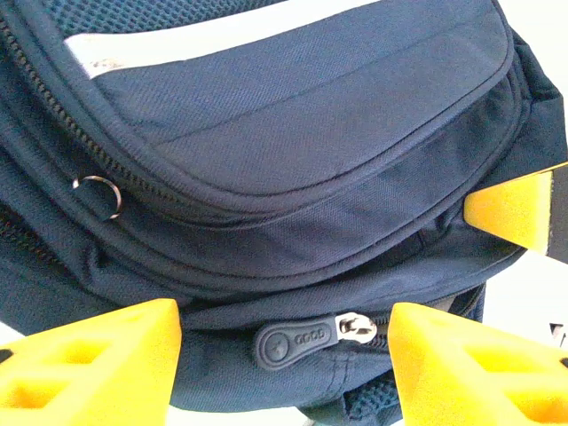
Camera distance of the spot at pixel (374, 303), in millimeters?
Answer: 133
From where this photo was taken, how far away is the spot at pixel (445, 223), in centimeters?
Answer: 16.6
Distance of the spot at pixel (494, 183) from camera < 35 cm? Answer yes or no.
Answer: yes
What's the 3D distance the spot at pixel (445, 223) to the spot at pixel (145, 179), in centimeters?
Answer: 13.9
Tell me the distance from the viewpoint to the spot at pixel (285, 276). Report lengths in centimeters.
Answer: 11.3
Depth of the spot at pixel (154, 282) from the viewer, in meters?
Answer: 0.101
